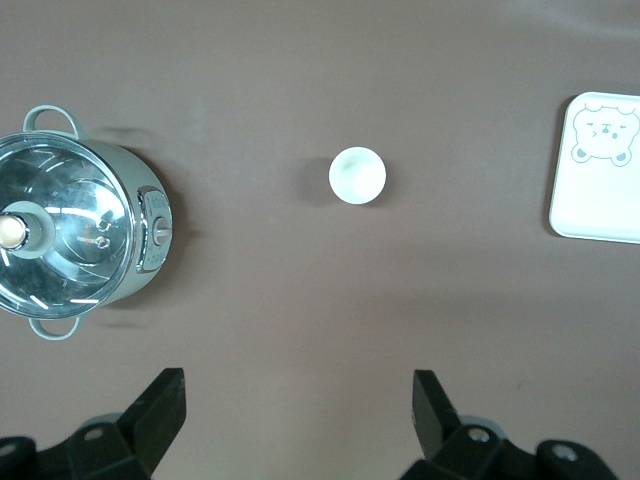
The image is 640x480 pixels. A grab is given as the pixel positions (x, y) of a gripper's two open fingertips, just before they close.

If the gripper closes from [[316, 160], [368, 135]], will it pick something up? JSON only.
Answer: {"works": false, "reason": "slips"}

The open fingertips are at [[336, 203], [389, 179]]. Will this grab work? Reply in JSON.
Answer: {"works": true}

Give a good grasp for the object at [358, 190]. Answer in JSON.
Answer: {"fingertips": [[327, 189], [387, 176]]}

